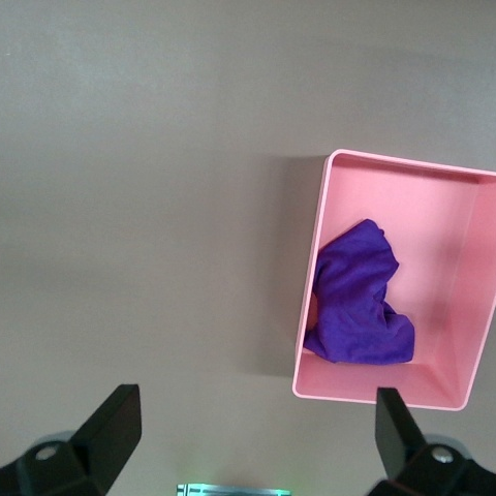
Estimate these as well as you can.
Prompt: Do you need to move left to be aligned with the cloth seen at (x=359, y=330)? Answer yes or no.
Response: No.

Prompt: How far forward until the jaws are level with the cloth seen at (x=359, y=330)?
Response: 0.389 meters.

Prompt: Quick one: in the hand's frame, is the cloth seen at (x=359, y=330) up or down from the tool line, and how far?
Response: 0.099 meters down.

